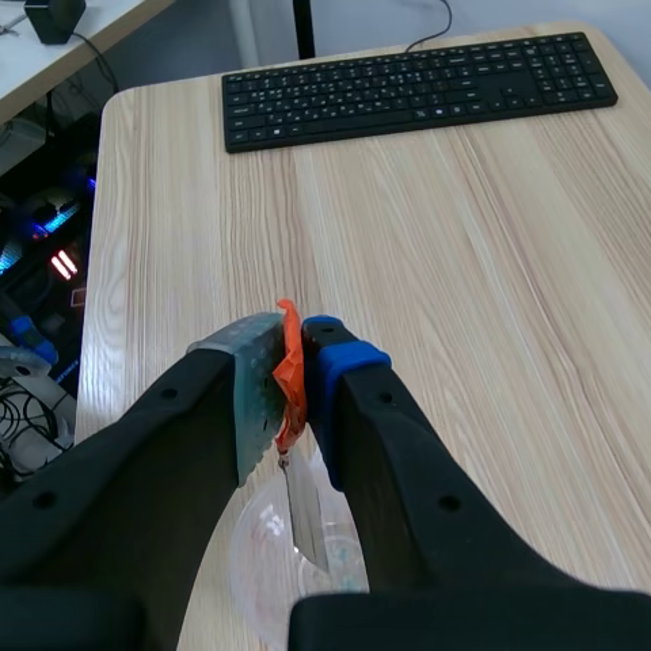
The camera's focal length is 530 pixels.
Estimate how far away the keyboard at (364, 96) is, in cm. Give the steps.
Physical size ~ 41.6 cm
Opposite edges: (224, 114), (601, 68)
Size in pixels = sqrt((601 - 224)**2 + (114 - 68)**2) = 380 px
Distance from the camera = focal length * physical size / size in pixels = 530 * 41.6 / 380 = 58.0 cm
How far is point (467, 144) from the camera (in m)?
0.543
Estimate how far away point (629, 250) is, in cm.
46.1
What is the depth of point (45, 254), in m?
0.875
